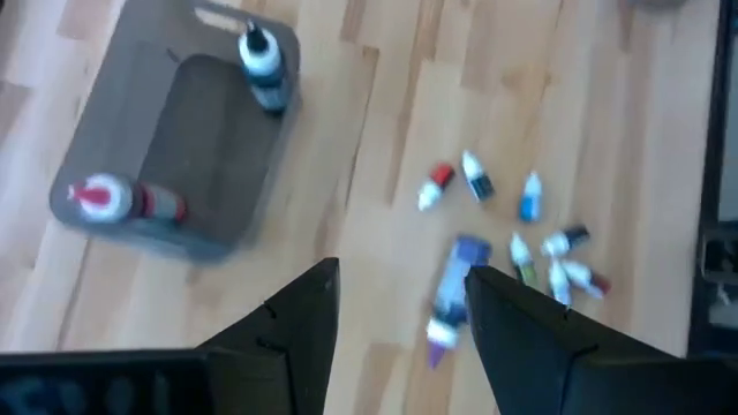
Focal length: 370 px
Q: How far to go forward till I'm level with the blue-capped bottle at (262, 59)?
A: About 7.6 inches.
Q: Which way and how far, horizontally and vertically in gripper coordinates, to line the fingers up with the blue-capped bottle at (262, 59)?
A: Left 3.6 inches; up 2.6 inches.
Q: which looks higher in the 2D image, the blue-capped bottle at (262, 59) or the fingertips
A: The blue-capped bottle at (262, 59).
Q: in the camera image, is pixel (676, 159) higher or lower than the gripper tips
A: Higher.
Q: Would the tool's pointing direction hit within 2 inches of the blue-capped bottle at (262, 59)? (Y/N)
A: N
